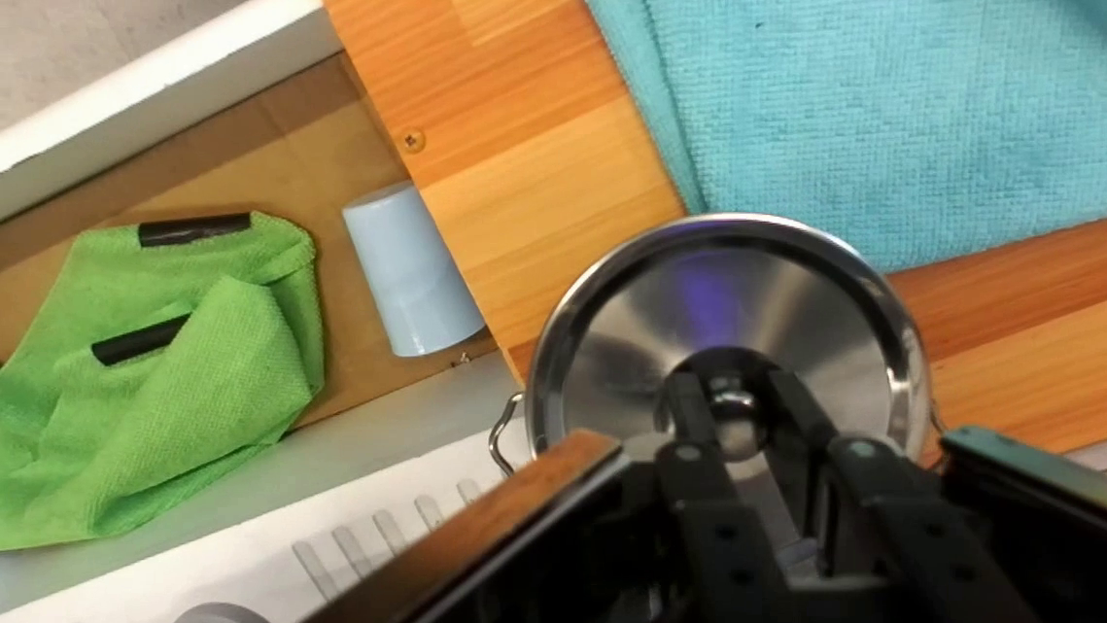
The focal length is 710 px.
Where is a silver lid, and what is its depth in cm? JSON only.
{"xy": [714, 294], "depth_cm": 17.3}
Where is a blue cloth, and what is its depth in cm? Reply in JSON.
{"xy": [934, 121], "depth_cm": 21.0}
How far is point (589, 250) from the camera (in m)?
0.233
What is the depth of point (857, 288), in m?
0.171
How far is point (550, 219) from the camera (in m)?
0.230
